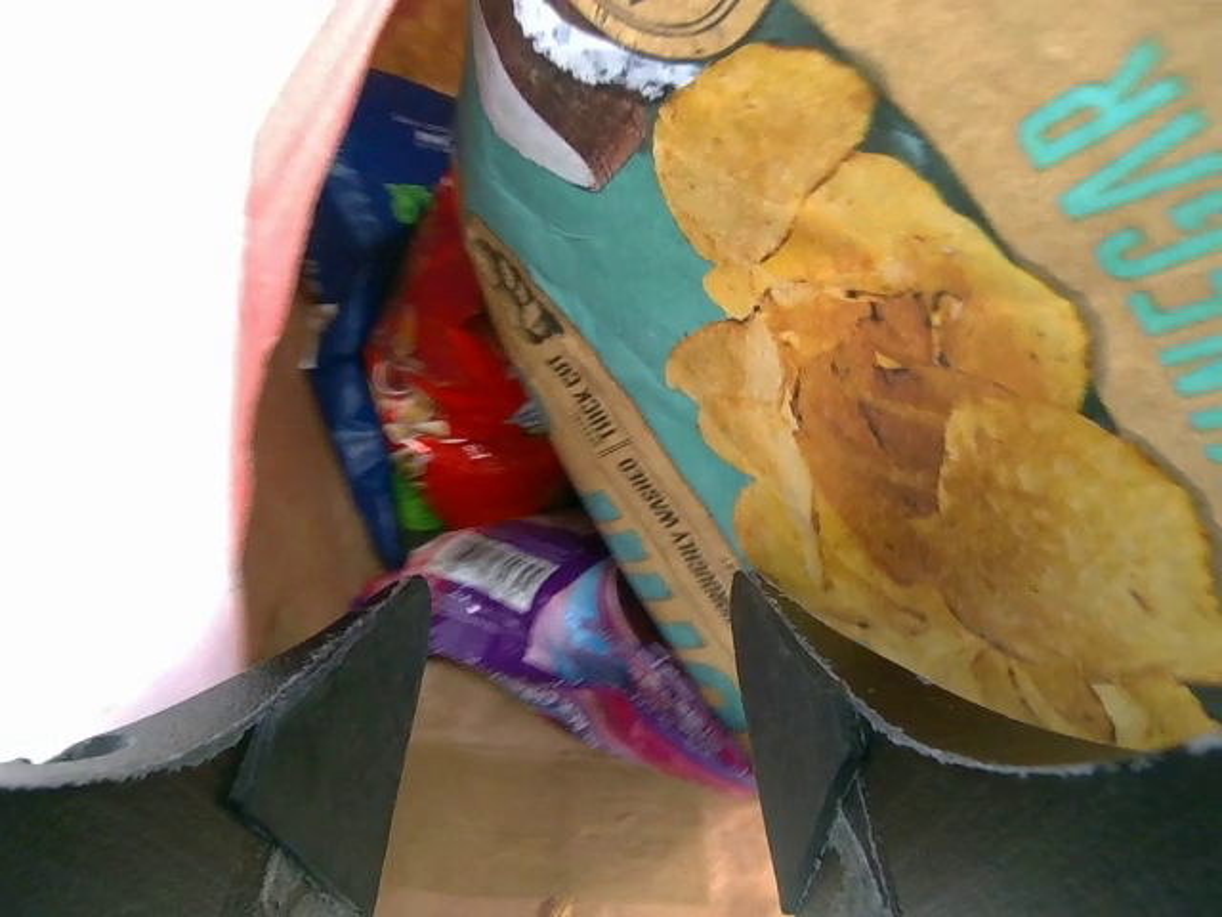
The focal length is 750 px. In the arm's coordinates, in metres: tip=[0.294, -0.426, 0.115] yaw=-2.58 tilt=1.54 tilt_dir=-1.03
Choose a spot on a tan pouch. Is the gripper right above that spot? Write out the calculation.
Tan pouch: pixel (860, 383)
Spot straight below the gripper: (582, 587)
Gap right in the picture ~ -0.011 m, ignoring height (the point only appears right of the landing spot because of the viewpoint)
Gap up in the picture ~ -0.001 m
Picture right, in the arm's axes = (cos(yaw), sin(yaw)) = (cos(-2.58), sin(-2.58)) = (-0.846, -0.533)
Picture up, in the arm's axes = (-sin(yaw), cos(yaw)) = (0.533, -0.846)
Move = gap right * picture right + gap up * picture up = -0.011 * (-0.846, -0.533) + (-0.001) * (0.533, -0.846) = (0.009, 0.007) m
Target = tip + move = (0.294, -0.426) + (0.009, 0.007) = (0.303, -0.419) m
Length of the move = sqrt(0.009**2 + 0.007**2) = 0.011 m
Lined up (within 0.02 m)? 0.011 < 0.02, so yes
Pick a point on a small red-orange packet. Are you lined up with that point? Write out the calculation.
Small red-orange packet: pixel (449, 402)
Spot straight below the gripper: (582, 587)
Gap right in the picture ~ -0.009 m
Gap up in the picture ~ 0.079 m
Picture right, in the arm's axes = (cos(yaw), sin(yaw)) = (cos(-2.58), sin(-2.58)) = (-0.846, -0.533)
Picture up, in the arm's axes = (-sin(yaw), cos(yaw)) = (0.533, -0.846)
Move = gap right * picture right + gap up * picture up = -0.009 * (-0.846, -0.533) + 0.079 * (0.533, -0.846) = (0.050, -0.062) m
Target = tip + move = (0.294, -0.426) + (0.050, -0.062) = (0.344, -0.488) m
Length of the move = sqrt(0.050**2 + (-0.062)**2) = 0.080 m
Lined up (within 0.02 m)? 0.080 >= 0.02, so no
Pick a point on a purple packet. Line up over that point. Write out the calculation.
Purple packet: pixel (575, 633)
Spot straight below the gripper: (582, 587)
Gap right in the picture ~ 0.037 m
Gap up in the picture ~ 0.018 m, ignoring height (the point only appears below the landing spot because of the viewpoint)
Picture right, in the arm's axes = (cos(yaw), sin(yaw)) = (cos(-2.58), sin(-2.58)) = (-0.846, -0.533)
Picture up, in the arm's axes = (-sin(yaw), cos(yaw)) = (0.533, -0.846)
Move = gap right * picture right + gap up * picture up = 0.037 * (-0.846, -0.533) + 0.018 * (0.533, -0.846) = (-0.022, -0.035) m
Target = tip + move = (0.294, -0.426) + (-0.022, -0.035) = (0.272, -0.461) m
Length of the move = sqrt((-0.022)**2 + (-0.035)**2) = 0.041 m
Lined up already (within 0.02 m)? 0.041 >= 0.02, so no
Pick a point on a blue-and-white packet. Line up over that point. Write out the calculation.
Blue-and-white packet: pixel (365, 251)
Spot straight below the gripper: (582, 587)
Gap right in the picture ~ -0.045 m
Gap up in the picture ~ 0.123 m
Picture right, in the arm's axes = (cos(yaw), sin(yaw)) = (cos(-2.58), sin(-2.58)) = (-0.846, -0.533)
Picture up, in the arm's axes = (-sin(yaw), cos(yaw)) = (0.533, -0.846)
Move = gap right * picture right + gap up * picture up = -0.045 * (-0.846, -0.533) + 0.123 * (0.533, -0.846) = (0.104, -0.080) m
Target = tip + move = (0.294, -0.426) + (0.104, -0.080) = (0.398, -0.506) m
Length of the move = sqrt(0.104**2 + (-0.080)**2) = 0.131 m
Lined up already (within 0.02 m)? 0.131 >= 0.02, so no
